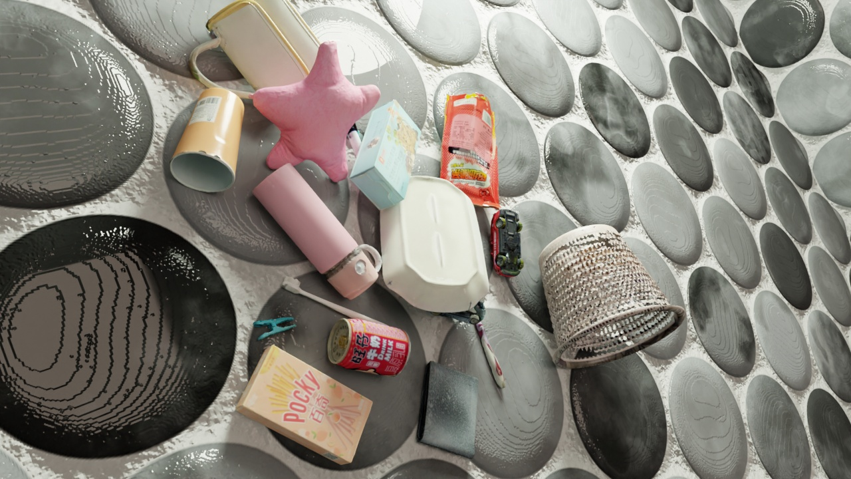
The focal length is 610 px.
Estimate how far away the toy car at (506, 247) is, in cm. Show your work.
Edges: (505, 209), (507, 277)
Real size parallel to the image plane ≈ 12.0 cm
Size in pixels = √((507 − 505)² + (277 − 209)²) = 68 px
Distance from the camera = focal length × real size ÷ size in pixels = 610 × 12.0 ÷ 68 = 107.6 cm
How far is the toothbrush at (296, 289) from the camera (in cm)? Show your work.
Edges: (283, 279), (385, 324)
Real size parallel to the image plane ≈ 15.3 cm
Size in pixels = √((385 − 283)² + (324 − 279)²) = 111 px
Distance from the camera = focal length × real size ÷ size in pixels = 610 × 15.3 ÷ 111 = 84.1 cm
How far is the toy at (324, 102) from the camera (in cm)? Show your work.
Edges: (332, 41), (332, 181)
Real size parallel to the image plane ≈ 19.6 cm
Size in pixels = 181 − 41 = 140 px
Distance from the camera = focal length × real size ÷ size in pixels = 610 × 19.6 ÷ 140 = 85.4 cm
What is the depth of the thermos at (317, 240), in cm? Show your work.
Edges: (265, 177), (371, 286)
Real size parallel to the image plane ≈ 20.8 cm
Size in pixels = √((371 − 265)² + (286 − 177)²) = 152 px
Distance from the camera = focal length × real size ÷ size in pixels = 610 × 20.8 ÷ 152 = 83.5 cm
